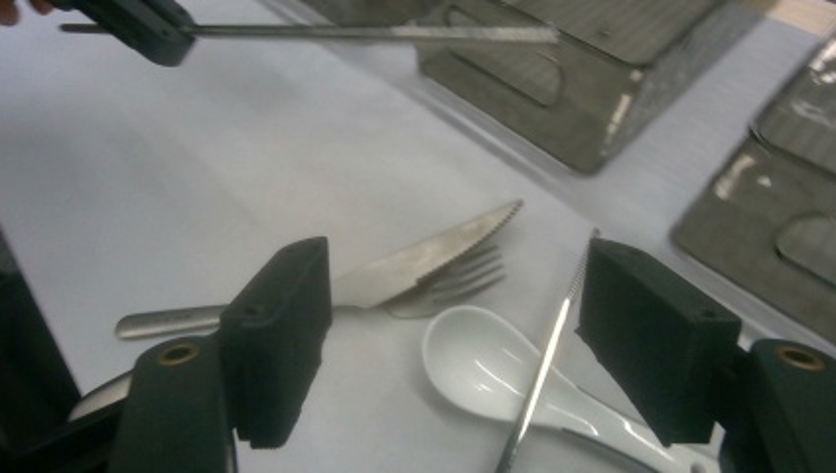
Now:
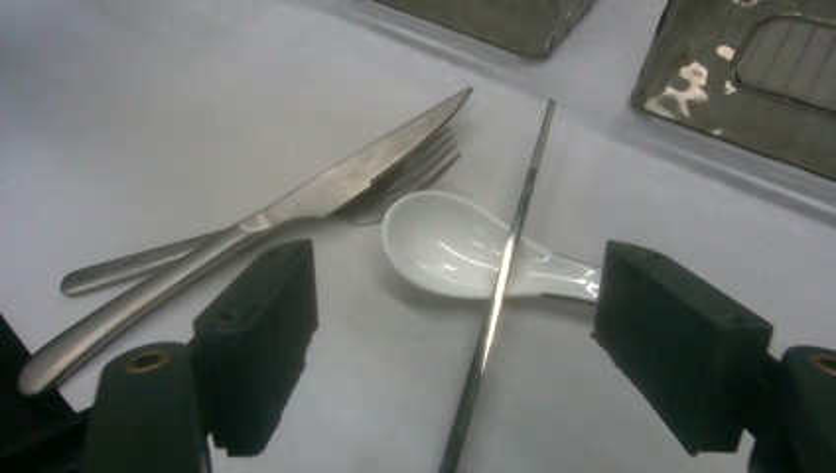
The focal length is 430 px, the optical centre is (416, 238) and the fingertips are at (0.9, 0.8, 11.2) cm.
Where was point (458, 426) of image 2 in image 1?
out of view
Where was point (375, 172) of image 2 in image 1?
[421, 272]
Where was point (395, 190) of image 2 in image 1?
[436, 289]
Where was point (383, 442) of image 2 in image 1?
out of view
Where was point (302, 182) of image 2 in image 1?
[351, 269]
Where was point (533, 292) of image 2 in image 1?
[554, 425]
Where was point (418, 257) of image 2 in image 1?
[453, 371]
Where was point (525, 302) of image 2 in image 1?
[546, 432]
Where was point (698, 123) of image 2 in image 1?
[734, 273]
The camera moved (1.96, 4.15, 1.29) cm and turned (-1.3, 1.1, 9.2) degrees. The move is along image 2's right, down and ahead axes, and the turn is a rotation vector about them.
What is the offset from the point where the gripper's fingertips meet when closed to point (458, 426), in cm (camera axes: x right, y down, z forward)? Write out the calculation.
In image 1: out of view, so can't triangulate
Depth by eye ~ 15.0 cm
Right of the camera = (x - centre x) * depth / focal length = (458 - 416) * 15.0 / 430 = 1.5 cm
Down from the camera = (y - centre y) * depth / focal length = (426 - 238) * 15.0 / 430 = 6.6 cm
Offset = (right, down, depth) - fingertips = (1.5, 6.6, 15.0) - (0.9, 0.8, 11.2) = (0.6, 5.8, 3.8) cm
Between the fingers? no
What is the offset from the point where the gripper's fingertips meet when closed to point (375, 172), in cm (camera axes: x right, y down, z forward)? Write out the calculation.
In image 1: (421, 272)
Lens distortion: small
Without the rotation = (421, 272) rotated by (1.3, -1.1, -9.2) degrees = (417, 262)
Shift in y = 262 - 172 = 90 px
Pixels from centre = 262 - 238 = 24 px
Depth = (focal length * move down - pixels from centre * move ahead) / shift = (430 * 4.15 - 24 * 1.29) / 90 = (1784.5 - 30.96) / 90 = 1753.54 / 90 = 19.5 cm
Right of the camera = (x - centre x) * depth / focal length = (375 - 416) * 19.5 / 430 = -1.9 cm
Down from the camera = (y - centre y) * depth / focal length = (172 - 238) * 19.5 / 430 = -3.0 cm
Offset = (right, down, depth) - fingertips = (-1.9, -3.0, 19.5) - (0.9, 0.8, 11.2) = (-2.8, -3.8, 8.3) cm
Between the fingers? no
